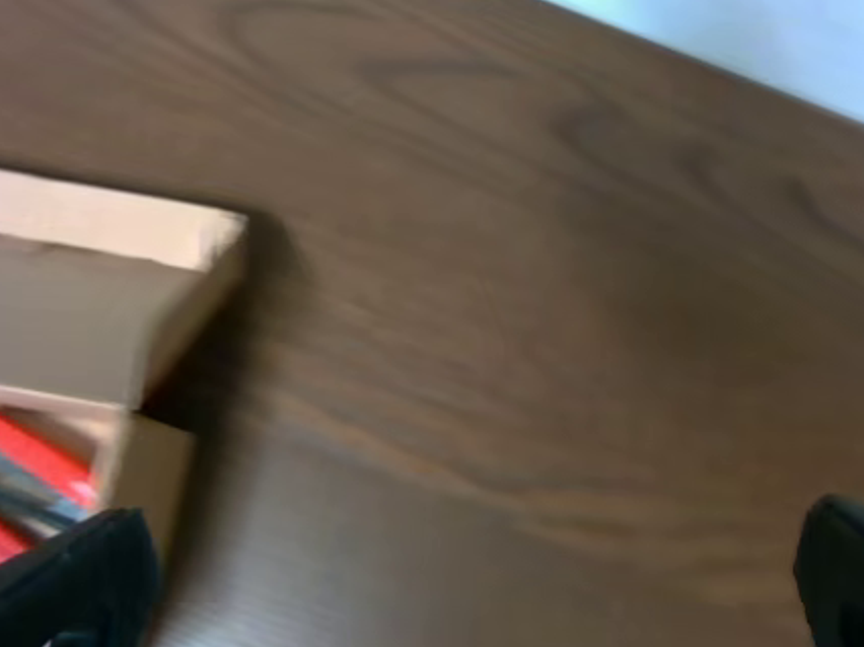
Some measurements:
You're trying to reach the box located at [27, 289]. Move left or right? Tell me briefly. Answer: Left, no doubt.
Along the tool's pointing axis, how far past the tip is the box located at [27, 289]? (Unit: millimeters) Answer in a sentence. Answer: I'd say 260 mm.
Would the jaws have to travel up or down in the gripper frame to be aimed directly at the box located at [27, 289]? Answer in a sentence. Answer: It's down.
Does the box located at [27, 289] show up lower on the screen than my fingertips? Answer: No.
